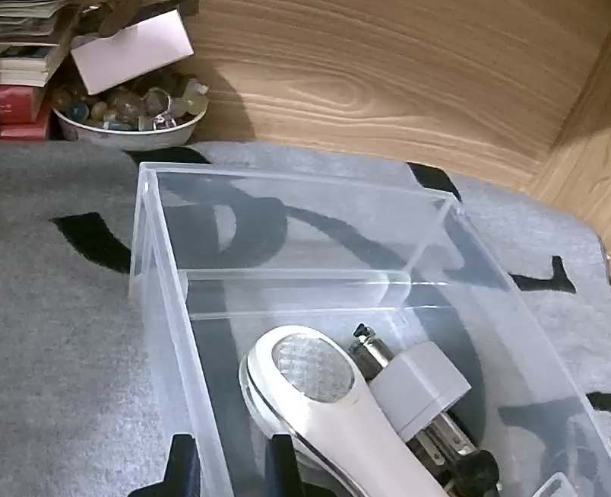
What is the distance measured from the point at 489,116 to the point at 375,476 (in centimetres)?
41.8

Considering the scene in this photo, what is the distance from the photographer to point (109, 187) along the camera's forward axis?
25.9 centimetres

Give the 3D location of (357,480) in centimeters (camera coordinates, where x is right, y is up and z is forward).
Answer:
(2.1, -8.3, 15.4)

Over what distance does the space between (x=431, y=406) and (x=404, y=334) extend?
0.089 m

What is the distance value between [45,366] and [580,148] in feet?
1.788

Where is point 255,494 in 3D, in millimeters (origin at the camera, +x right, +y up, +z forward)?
(-17, -94, 160)

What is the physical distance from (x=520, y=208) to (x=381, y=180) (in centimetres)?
15.7

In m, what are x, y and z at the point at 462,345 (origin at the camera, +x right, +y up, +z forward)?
(0.081, -0.046, 0.225)

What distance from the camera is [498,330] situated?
207 mm

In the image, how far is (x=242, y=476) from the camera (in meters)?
0.165

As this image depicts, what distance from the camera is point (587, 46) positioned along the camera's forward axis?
420mm

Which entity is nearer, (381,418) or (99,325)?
(381,418)

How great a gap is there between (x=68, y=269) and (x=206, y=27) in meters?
0.225

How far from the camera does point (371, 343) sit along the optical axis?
0.727ft

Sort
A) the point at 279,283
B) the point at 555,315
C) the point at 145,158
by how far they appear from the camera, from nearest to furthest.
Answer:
the point at 279,283 < the point at 145,158 < the point at 555,315

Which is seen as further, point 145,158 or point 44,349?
point 145,158

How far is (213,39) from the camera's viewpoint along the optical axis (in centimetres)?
34.3

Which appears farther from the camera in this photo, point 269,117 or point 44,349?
point 269,117

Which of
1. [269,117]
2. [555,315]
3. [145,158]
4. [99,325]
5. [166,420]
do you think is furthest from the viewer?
[269,117]

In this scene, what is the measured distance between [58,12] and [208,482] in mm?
246

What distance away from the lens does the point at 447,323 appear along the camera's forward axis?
0.237 meters

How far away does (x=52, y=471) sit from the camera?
5.50 inches

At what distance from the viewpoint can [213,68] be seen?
0.359 meters
